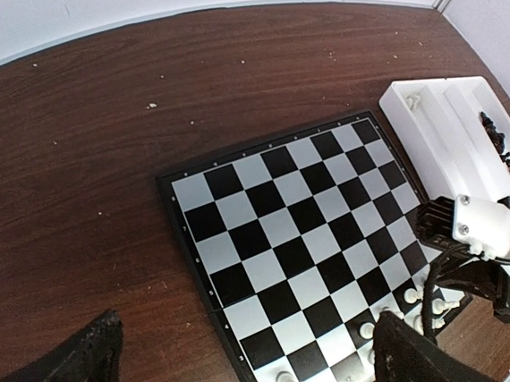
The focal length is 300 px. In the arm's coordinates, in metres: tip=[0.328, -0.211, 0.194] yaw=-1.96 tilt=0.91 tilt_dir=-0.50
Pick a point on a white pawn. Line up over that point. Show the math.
White pawn: pixel (366, 330)
Spot straight below the gripper: (223, 323)
Error right in the image ≈ 0.135 m
Error up in the image ≈ -0.014 m
Image right, in the arm's axes = (cos(yaw), sin(yaw)) = (cos(-1.96), sin(-1.96)) = (-0.379, -0.925)
Image up, in the arm's axes = (-sin(yaw), cos(yaw)) = (0.925, -0.379)
Move = error right × image right + error up × image up = 0.135 × (-0.379, -0.925) + (-0.014) × (0.925, -0.379) = (-0.064, -0.120) m
Goal = tip + move = (0.328, -0.211) + (-0.064, -0.120) = (0.264, -0.331) m
Distance to move = √((-0.064)² + (-0.120)²) = 0.136 m
Already lined up (within 0.02 m)? 0.136 ≥ 0.02, so no
